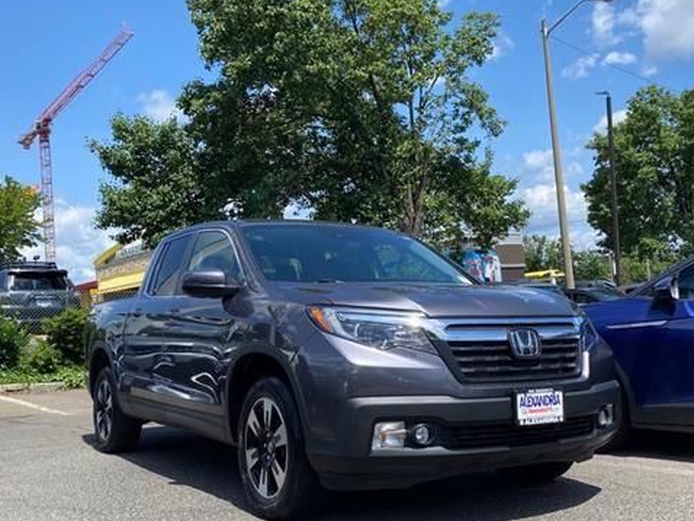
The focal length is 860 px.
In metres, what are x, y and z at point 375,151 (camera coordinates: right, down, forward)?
(0.75, -2.89, 22.73)

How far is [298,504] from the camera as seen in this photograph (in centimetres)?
462

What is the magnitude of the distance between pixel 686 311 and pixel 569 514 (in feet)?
6.97

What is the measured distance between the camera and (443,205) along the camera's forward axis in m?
22.4

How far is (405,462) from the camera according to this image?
4.26 metres

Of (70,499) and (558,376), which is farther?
(70,499)

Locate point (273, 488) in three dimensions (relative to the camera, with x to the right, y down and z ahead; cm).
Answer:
(-41, 128, 479)

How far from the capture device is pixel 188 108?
75.1 ft

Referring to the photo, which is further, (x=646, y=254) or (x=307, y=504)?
(x=646, y=254)

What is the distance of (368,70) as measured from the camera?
69.7 feet

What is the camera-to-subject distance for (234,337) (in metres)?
5.14

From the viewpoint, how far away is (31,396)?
13.1 metres

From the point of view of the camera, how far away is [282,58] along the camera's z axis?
2070 centimetres

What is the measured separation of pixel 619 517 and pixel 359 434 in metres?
1.63

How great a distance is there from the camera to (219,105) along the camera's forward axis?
22.0 m

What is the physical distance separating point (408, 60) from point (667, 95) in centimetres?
2096

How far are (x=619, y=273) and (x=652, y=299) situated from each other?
31.0 metres

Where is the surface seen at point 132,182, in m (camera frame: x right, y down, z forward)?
(-5.79, -2.12, 23.05)

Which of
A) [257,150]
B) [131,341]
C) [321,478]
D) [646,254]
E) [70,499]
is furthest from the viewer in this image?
[646,254]

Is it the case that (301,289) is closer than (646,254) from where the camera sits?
Yes

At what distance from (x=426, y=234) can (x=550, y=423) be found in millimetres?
18071

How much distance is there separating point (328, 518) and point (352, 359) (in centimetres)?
112

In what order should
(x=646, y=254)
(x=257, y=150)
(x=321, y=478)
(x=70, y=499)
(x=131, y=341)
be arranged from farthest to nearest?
(x=646, y=254)
(x=257, y=150)
(x=131, y=341)
(x=70, y=499)
(x=321, y=478)
